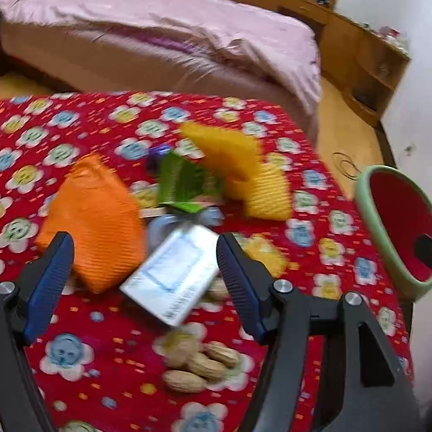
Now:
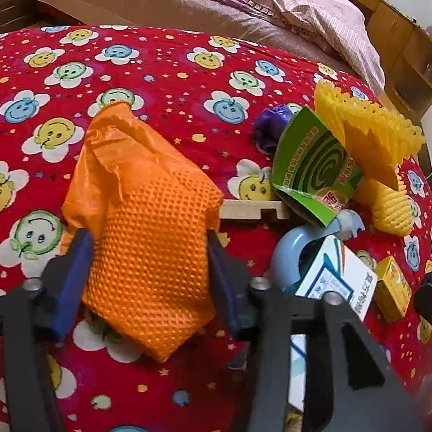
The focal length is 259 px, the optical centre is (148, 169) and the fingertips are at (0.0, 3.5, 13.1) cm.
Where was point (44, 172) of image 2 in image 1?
[20, 198]
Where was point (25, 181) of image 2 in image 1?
[10, 203]
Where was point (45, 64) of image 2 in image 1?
[16, 129]
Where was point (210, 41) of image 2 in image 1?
[131, 99]
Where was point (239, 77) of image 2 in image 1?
[146, 125]
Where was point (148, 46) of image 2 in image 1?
[85, 110]
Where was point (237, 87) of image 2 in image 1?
[142, 133]
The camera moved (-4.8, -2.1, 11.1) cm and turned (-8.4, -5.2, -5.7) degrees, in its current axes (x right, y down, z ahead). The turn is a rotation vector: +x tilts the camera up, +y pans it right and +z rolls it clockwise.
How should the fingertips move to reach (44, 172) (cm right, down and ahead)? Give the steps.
Same point in image 1: (20, 198)
Lens distortion: too large to triangulate
Estimated depth ≈ 14.6 cm
Right of the camera ≈ -6.2 cm
Down from the camera ≈ 0.2 cm
Offset = (right, down, depth) − fingertips = (-6.2, 0.2, 14.6) − (0.0, 3.5, 13.1) = (-6.2, -3.3, 1.5) cm
Would closing now pinch that exact spot? no
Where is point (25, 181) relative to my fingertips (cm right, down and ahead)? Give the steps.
Same point in image 1: (10, 203)
Lens distortion: too large to triangulate
Estimated depth ≈ 14.1 cm
Right of the camera ≈ -7.3 cm
Down from the camera ≈ 0.7 cm
Offset = (right, down, depth) − fingertips = (-7.3, 0.7, 14.1) − (0.0, 3.5, 13.1) = (-7.3, -2.8, 1.0) cm
Would closing now pinch that exact spot? no
